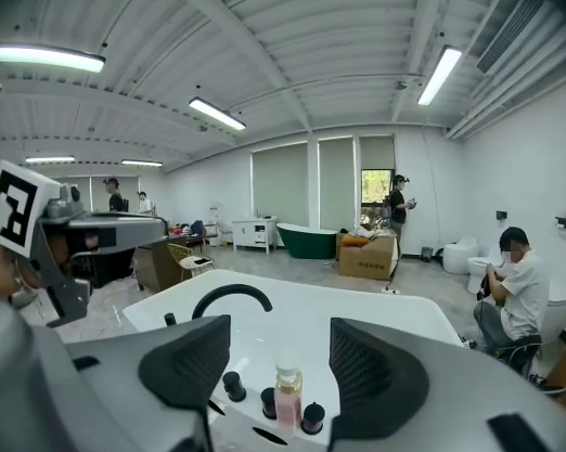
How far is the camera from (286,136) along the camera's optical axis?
356.3cm

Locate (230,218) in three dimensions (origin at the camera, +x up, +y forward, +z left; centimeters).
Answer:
(22.1, 437.9, 144.0)

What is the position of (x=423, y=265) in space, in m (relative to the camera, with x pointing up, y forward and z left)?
(-0.644, 2.350, -2.512)

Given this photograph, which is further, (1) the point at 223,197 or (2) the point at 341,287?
(1) the point at 223,197

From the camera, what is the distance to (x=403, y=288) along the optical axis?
1.71 meters

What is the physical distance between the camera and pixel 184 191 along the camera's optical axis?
509.6 cm

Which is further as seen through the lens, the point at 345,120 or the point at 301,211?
the point at 301,211

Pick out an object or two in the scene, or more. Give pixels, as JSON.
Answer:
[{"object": "bottle", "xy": [287, 397]}]

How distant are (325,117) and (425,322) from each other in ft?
11.51

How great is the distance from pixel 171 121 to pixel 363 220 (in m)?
4.11

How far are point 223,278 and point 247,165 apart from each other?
354.1 cm

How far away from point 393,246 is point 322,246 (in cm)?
127.2

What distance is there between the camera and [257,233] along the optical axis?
3.59 m

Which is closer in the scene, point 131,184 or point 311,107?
point 311,107

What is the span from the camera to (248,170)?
4.02 metres

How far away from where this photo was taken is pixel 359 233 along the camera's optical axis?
87.60 inches

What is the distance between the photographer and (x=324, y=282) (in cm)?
210.1

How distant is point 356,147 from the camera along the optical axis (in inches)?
119.86
